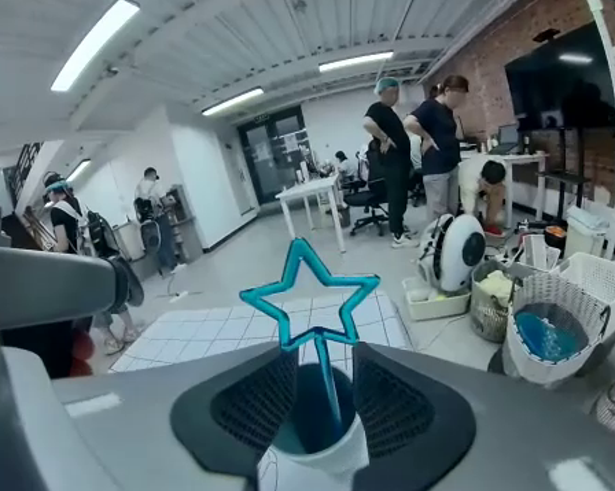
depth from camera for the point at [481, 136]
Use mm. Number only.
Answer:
2371
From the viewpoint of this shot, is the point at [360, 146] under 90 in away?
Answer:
No
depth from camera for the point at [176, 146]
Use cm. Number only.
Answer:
313.2
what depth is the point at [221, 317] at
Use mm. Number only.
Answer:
467
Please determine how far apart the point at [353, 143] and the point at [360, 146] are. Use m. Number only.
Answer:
0.176
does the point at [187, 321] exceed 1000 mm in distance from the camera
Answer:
No
